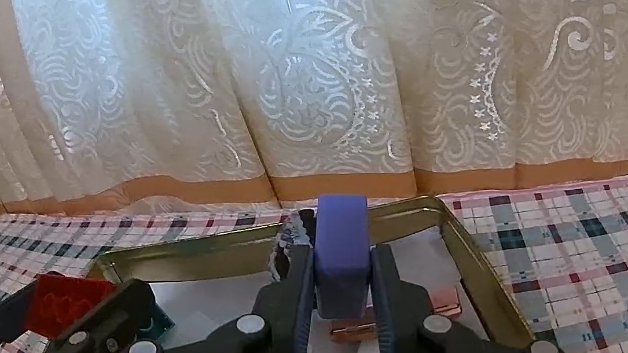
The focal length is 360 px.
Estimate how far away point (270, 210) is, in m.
0.36
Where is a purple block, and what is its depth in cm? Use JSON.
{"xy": [342, 241], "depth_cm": 12.5}
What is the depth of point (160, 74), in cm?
31.0
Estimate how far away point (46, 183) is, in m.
0.41
